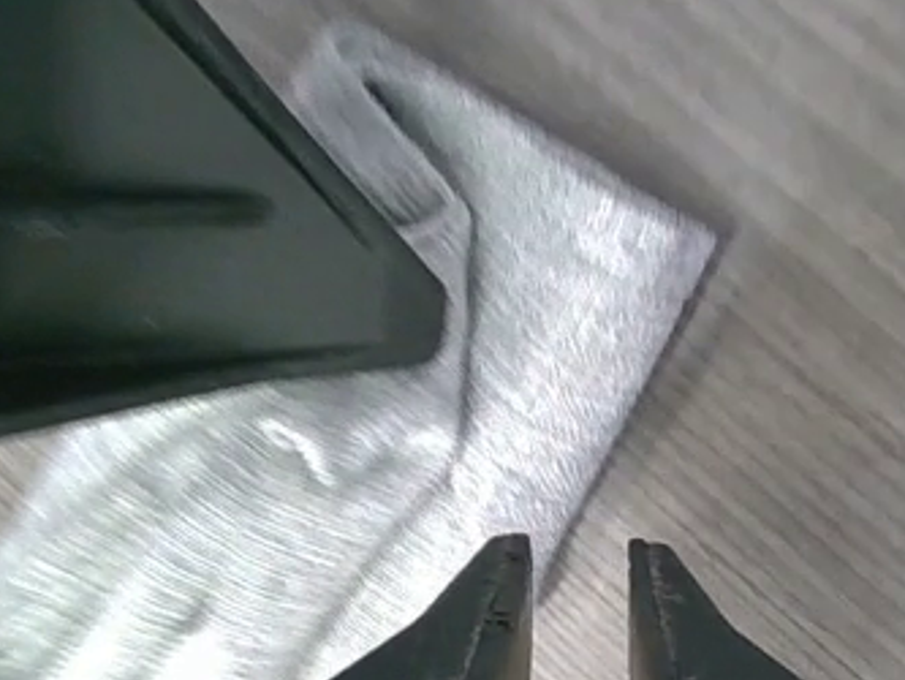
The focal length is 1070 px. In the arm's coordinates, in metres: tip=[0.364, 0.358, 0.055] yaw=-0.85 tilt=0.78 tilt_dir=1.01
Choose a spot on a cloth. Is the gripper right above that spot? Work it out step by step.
Cloth: at (205, 550)
Where the gripper would land: (637, 513)
Error right in the picture ≈ -0.077 m
Error up in the picture ≈ -0.009 m
Picture right, in the arm's axes = (cos(yaw), sin(yaw)) = (cos(-0.85), sin(-0.85)) = (0.660, -0.751)
Picture up, in the arm's axes = (-sin(yaw), cos(yaw)) = (0.751, 0.660)
Move = error right * picture right + error up * picture up = -0.077 * (0.660, -0.751) + (-0.009) * (0.751, 0.660) = (-0.058, 0.052) m
Goal = tip + move = (0.364, 0.358) + (-0.058, 0.052) = (0.306, 0.410) m
Distance to move = sqrt((-0.058)^2 + 0.052^2) = 0.078 m
Lined up (within 0.02 m)? 0.078 >= 0.02, so no
